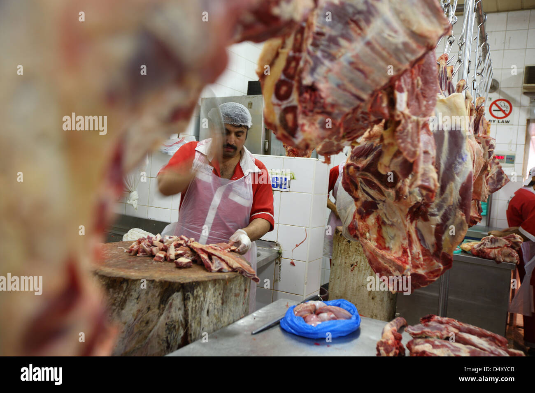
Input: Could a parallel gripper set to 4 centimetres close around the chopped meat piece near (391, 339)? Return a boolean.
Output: false
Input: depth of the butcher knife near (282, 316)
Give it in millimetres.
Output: approximately 2033 millimetres
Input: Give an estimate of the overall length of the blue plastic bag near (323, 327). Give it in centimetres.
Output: approximately 28.9 centimetres
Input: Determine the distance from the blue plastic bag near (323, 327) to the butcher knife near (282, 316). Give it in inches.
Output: approximately 8.3 inches
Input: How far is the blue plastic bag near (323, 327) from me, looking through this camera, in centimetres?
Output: approximately 188.0 centimetres
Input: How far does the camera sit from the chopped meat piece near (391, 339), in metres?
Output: approximately 1.743 metres
